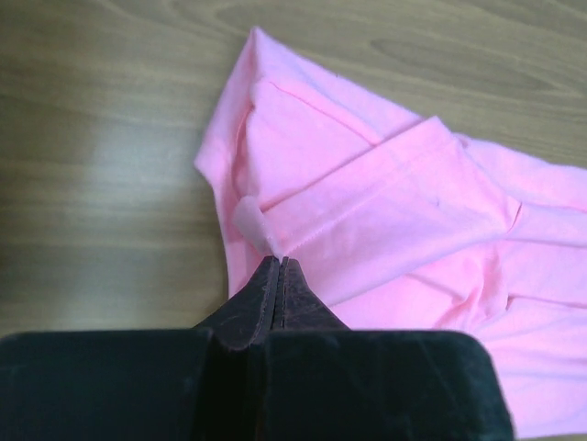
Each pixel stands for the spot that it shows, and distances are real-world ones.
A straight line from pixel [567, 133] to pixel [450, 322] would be 176 millimetres long.
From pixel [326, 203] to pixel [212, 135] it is 77 millimetres.
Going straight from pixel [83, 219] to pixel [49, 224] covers 16 millimetres.
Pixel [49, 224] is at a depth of 184 millimetres.
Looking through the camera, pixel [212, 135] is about 198 millimetres away.
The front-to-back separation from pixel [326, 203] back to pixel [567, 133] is 57 millimetres.
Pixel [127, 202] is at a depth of 193 millimetres.
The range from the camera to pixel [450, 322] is 248 millimetres.
